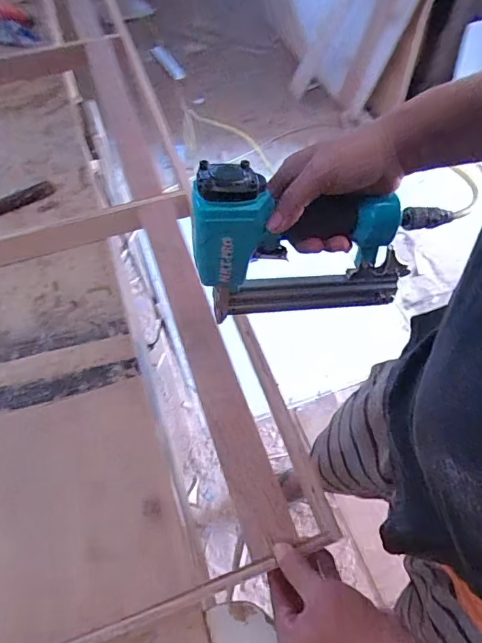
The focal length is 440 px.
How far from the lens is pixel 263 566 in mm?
419

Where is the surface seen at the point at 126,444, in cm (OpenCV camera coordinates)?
(-14.5, 15.7, 56.7)

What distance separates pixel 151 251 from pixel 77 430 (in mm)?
326

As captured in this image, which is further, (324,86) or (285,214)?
(324,86)

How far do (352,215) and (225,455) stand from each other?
0.281 metres

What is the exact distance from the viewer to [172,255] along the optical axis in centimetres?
78.0

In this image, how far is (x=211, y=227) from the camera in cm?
38.1

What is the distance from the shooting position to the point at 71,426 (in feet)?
1.838

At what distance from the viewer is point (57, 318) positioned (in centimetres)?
64.0

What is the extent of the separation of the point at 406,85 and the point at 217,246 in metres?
1.943

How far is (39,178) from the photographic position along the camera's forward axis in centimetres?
82.4

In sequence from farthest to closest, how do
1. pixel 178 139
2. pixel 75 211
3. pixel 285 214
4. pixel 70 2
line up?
pixel 178 139
pixel 70 2
pixel 75 211
pixel 285 214

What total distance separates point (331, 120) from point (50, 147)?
77.16 inches

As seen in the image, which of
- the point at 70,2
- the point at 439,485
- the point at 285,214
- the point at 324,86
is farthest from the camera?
the point at 324,86

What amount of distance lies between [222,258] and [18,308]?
393 mm

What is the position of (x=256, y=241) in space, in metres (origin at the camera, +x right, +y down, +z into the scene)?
(0.014, -0.072, 0.401)

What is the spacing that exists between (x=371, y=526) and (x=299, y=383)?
486 mm

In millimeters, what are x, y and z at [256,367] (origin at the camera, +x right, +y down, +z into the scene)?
(20, 56, 547)

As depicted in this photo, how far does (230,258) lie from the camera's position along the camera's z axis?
405 mm

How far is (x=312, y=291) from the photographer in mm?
481

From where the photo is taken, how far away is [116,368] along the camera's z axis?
1.931 feet

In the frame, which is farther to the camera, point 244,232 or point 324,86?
point 324,86

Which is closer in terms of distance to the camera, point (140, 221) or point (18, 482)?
point (18, 482)
